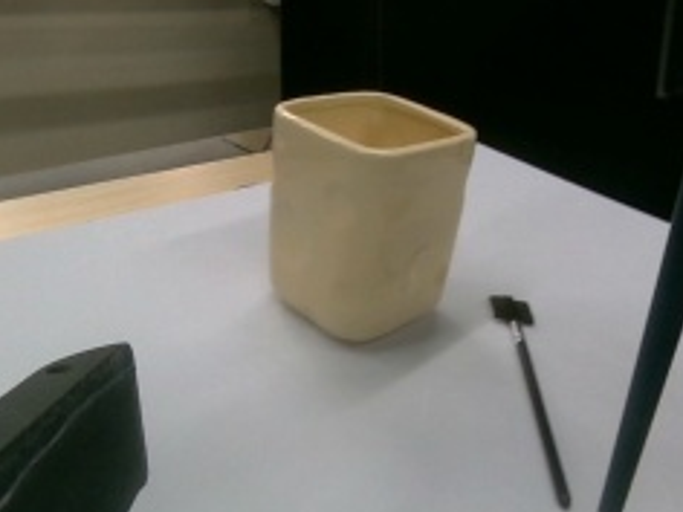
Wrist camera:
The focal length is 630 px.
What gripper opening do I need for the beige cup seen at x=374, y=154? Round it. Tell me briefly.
The span of the beige cup seen at x=374, y=154 from edge to edge is 10 cm.
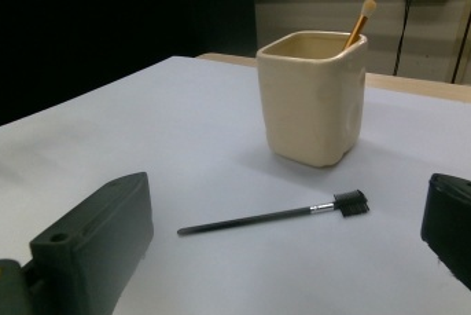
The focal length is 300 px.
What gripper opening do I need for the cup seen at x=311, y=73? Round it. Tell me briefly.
The span of the cup seen at x=311, y=73 from edge to edge is 10 cm.
